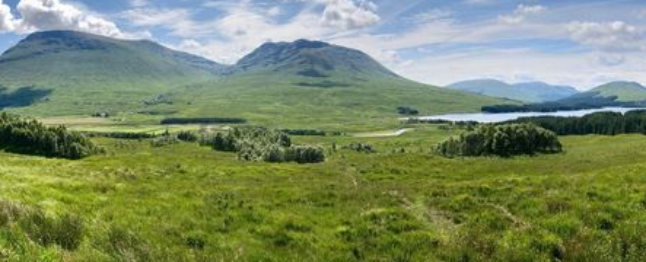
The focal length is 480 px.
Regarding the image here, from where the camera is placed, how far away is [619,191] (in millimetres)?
20969

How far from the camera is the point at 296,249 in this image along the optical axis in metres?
15.0

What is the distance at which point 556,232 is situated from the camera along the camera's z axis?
14.5m

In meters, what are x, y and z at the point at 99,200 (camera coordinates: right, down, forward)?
(-9.91, 3.12, 23.16)

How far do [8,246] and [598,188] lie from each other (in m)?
23.3

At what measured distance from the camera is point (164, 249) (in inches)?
529

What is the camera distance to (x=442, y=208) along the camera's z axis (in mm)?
21962

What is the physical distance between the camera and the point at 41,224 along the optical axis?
45.1 ft

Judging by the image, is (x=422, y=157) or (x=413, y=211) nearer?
(x=413, y=211)

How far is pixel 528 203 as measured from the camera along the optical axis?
65.9 ft

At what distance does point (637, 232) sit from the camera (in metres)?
11.5

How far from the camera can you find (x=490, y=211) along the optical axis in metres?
19.4

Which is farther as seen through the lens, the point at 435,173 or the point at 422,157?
the point at 422,157

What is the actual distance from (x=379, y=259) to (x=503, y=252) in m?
3.17

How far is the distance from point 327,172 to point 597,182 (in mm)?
33396

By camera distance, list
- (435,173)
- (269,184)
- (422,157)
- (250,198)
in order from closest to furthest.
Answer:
(250,198) → (269,184) → (435,173) → (422,157)

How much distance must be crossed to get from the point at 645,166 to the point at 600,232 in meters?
25.8

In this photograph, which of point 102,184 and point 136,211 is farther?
point 102,184

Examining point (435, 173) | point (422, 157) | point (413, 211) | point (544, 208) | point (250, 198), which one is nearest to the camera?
point (544, 208)

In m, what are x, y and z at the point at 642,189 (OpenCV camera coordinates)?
(14.86, 2.77, 20.96)

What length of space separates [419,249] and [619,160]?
1969 inches

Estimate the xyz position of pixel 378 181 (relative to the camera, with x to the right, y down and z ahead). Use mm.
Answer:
(5103, 4547, 43272)

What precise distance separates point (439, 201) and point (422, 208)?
1.80 meters
